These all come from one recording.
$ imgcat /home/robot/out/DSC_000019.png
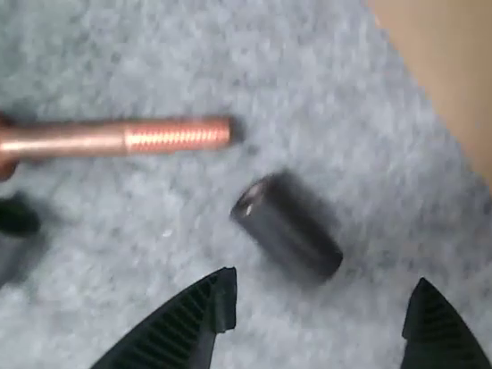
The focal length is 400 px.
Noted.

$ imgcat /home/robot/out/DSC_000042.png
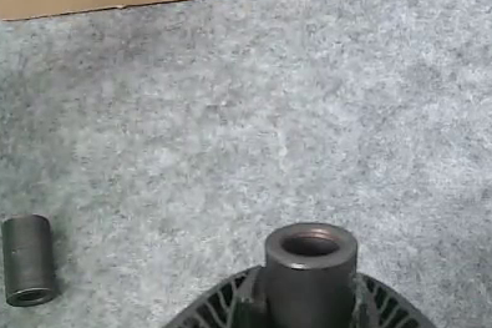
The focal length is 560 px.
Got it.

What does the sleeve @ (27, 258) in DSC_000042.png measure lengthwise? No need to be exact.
About 4 cm.
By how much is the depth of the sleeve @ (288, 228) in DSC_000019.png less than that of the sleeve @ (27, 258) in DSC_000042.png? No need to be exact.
11 cm.
